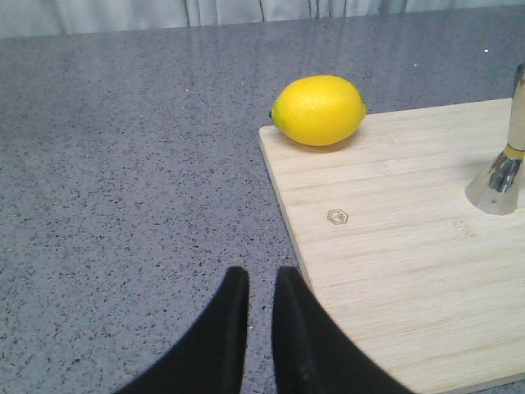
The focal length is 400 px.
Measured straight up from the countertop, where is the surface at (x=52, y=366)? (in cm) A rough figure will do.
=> 0 cm
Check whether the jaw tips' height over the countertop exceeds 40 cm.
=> no
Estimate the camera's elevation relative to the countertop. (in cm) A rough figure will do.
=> 26 cm
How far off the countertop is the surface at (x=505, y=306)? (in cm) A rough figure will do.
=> 2 cm
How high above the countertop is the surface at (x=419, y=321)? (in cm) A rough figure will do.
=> 2 cm
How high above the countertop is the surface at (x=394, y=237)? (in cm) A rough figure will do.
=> 2 cm
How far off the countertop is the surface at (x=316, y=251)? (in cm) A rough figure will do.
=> 2 cm
